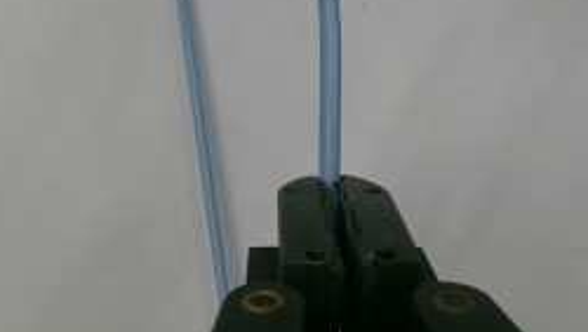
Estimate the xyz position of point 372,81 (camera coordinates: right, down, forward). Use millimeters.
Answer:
(29, -31, 194)

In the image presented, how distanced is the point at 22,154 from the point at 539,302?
0.652ft

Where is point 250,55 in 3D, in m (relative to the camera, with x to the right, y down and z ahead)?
(-0.017, -0.042, 0.199)

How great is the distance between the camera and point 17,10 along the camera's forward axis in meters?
0.209

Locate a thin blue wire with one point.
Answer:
(328, 85)

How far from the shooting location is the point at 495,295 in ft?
0.577

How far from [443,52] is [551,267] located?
0.280 feet

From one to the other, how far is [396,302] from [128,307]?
0.138m

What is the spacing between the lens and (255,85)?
0.644ft

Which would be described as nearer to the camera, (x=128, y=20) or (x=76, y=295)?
(x=76, y=295)

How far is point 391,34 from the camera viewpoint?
0.197m

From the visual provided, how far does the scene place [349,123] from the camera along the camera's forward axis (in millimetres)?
191

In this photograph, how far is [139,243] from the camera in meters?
0.187

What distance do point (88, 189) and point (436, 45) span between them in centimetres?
14.2

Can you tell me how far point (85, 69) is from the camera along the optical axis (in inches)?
7.97

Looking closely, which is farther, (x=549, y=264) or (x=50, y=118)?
(x=50, y=118)

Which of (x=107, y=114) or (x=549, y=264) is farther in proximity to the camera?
(x=107, y=114)

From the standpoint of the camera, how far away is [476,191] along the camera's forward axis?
18.3cm
